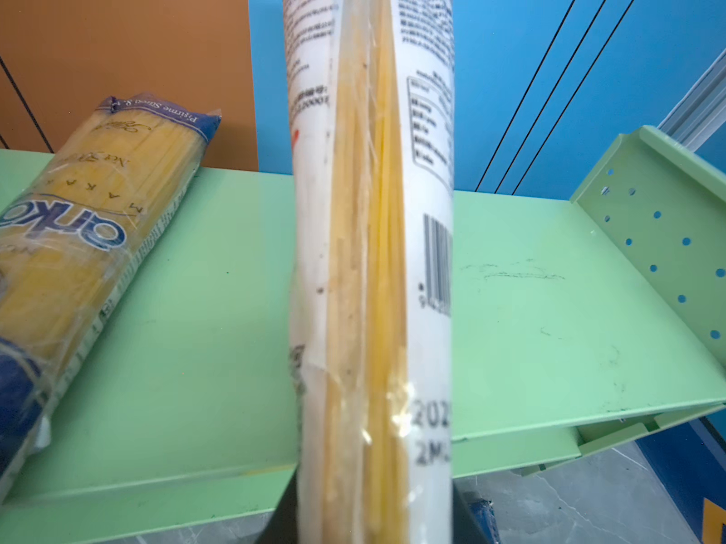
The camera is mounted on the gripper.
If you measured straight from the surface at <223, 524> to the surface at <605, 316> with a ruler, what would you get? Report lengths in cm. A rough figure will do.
Around 41 cm.

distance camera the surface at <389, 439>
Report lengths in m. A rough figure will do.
It's about 0.05 m away.

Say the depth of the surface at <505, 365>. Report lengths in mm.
179 mm from the camera.

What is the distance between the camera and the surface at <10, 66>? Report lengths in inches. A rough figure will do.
The camera is 11 in from the surface at <10, 66>.

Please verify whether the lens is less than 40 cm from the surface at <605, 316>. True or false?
true

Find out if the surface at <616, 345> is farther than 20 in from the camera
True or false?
false

